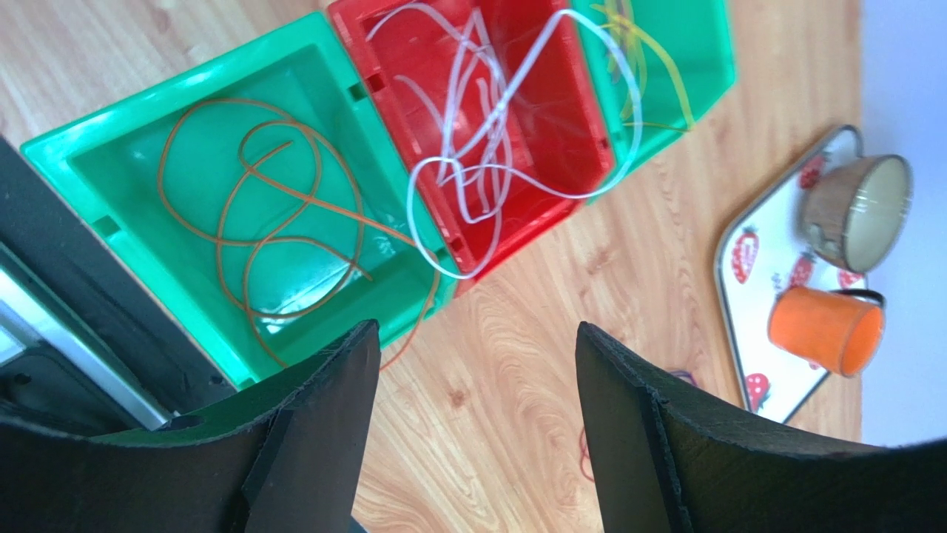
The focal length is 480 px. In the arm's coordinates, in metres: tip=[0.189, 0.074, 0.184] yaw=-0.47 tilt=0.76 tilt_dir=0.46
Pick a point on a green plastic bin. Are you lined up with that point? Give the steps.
Green plastic bin: pixel (129, 213)
Where the gripper would land if lowered straight down: (335, 227)
Error right in the picture ≈ -0.098 m
Error up in the picture ≈ 0.025 m
Picture right, in the arm's axes = (cos(yaw), sin(yaw)) = (cos(-0.47), sin(-0.47)) = (0.892, -0.453)
Picture up, in the arm's axes = (-sin(yaw), cos(yaw)) = (0.453, 0.892)
Move = error right * picture right + error up * picture up = -0.098 * (0.892, -0.453) + 0.025 * (0.453, 0.892) = (-0.076, 0.067) m
New position = tip + move = (0.189, 0.074) + (-0.076, 0.067) = (0.113, 0.141) m
Length of the move = sqrt((-0.076)^2 + 0.067^2) = 0.101 m
Lined up (within 0.02 m)? 0.101 >= 0.02, so no
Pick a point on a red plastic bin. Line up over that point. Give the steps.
Red plastic bin: pixel (557, 130)
Where the gripper would land if lowered straight down: (335, 227)
Error right in the picture ≈ 0.135 m
Error up in the picture ≈ 0.059 m
Picture right, in the arm's axes = (cos(yaw), sin(yaw)) = (cos(-0.47), sin(-0.47)) = (0.892, -0.453)
Picture up, in the arm's axes = (-sin(yaw), cos(yaw)) = (0.453, 0.892)
Move = error right * picture right + error up * picture up = 0.135 * (0.892, -0.453) + 0.059 * (0.453, 0.892) = (0.147, -0.009) m
New position = tip + move = (0.189, 0.074) + (0.147, -0.009) = (0.336, 0.065) m
Length of the move = sqrt(0.147^2 + (-0.009)^2) = 0.147 m
Lined up before moving (within 0.02 m)? 0.147 >= 0.02, so no
